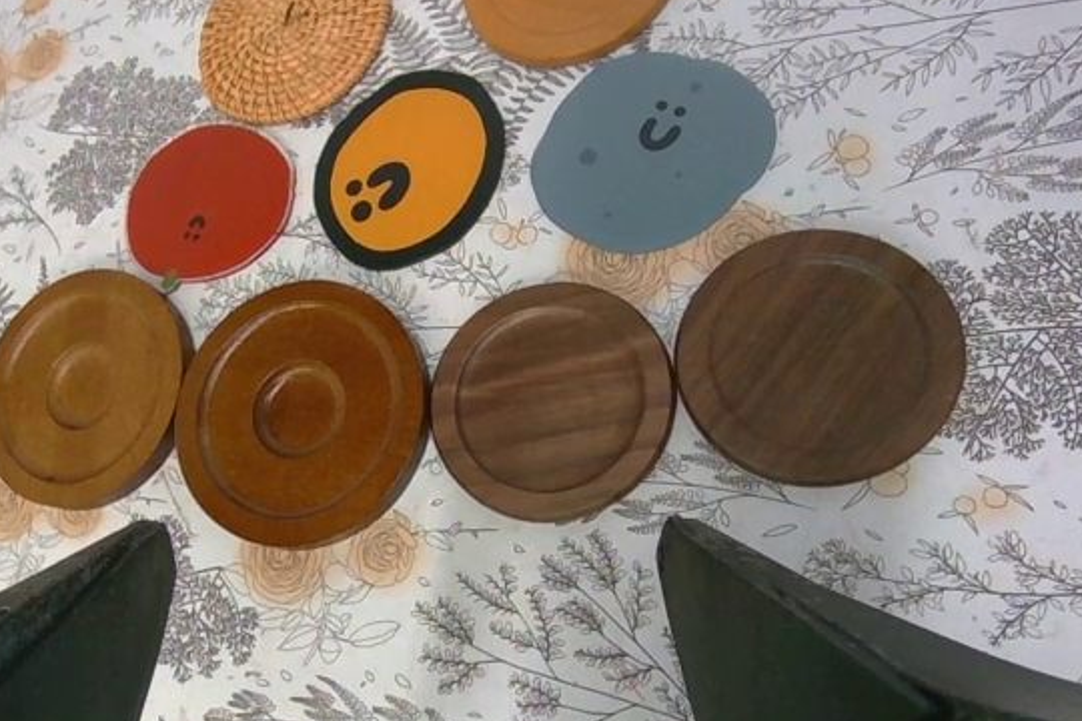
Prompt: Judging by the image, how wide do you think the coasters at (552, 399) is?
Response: Probably around 8.8 cm.

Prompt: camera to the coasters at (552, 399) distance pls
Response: I'd say 31.7 cm.

